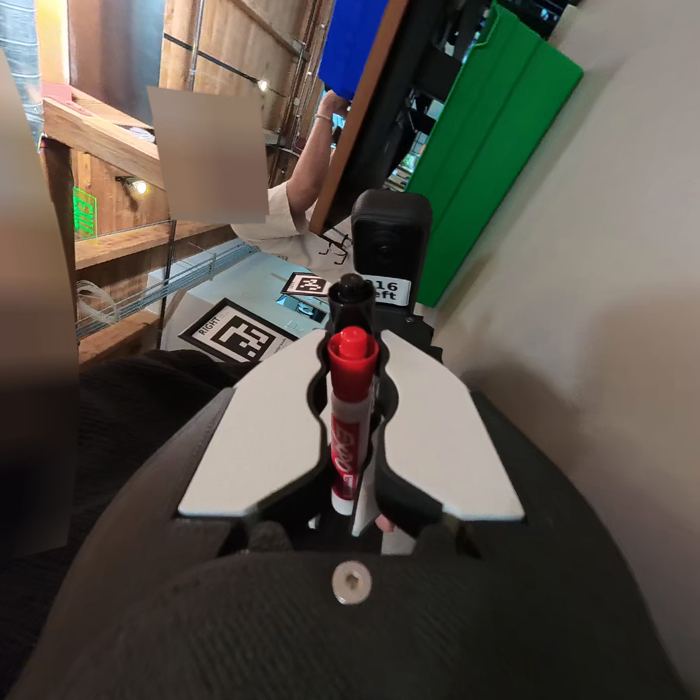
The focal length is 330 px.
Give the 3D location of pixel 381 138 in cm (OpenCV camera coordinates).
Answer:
(6.7, -45.3, 71.7)

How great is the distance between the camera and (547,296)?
19.0 cm

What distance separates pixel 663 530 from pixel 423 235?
0.155m

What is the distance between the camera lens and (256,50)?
4341 mm

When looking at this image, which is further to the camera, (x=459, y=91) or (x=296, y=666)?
(x=459, y=91)

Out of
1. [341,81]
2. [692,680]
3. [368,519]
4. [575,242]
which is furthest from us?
[341,81]

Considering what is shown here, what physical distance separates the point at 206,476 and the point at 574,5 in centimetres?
73.9

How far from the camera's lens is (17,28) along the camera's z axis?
4.875ft

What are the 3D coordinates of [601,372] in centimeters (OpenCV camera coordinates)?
(9.8, 0.9, 12.8)

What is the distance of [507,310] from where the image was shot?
0.766ft

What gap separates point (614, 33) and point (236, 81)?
5.320 m

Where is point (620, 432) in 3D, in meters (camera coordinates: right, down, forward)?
(0.090, 0.027, 0.109)

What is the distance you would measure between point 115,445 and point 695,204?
16.32 inches

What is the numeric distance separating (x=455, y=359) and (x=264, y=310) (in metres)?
4.845

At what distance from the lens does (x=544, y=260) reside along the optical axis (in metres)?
0.213

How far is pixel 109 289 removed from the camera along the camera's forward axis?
149.79 inches

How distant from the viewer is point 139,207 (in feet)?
12.295

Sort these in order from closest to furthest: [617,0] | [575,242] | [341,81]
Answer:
[575,242] → [617,0] → [341,81]

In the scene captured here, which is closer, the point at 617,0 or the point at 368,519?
the point at 368,519

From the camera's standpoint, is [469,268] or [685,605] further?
[469,268]

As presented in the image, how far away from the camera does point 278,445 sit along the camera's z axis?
7.8 centimetres

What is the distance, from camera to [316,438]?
0.080 meters

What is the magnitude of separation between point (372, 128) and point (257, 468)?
800mm
